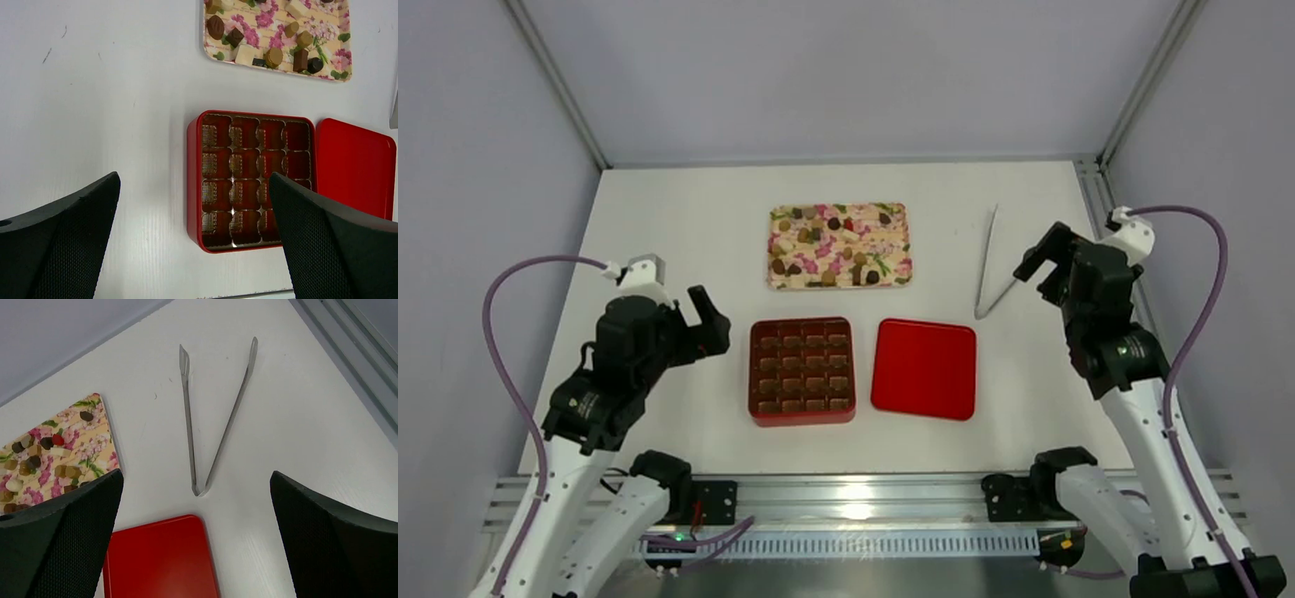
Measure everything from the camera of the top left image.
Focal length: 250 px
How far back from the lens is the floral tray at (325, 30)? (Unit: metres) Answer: 0.460
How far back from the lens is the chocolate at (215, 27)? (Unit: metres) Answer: 0.381
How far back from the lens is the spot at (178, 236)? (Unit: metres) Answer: 0.344
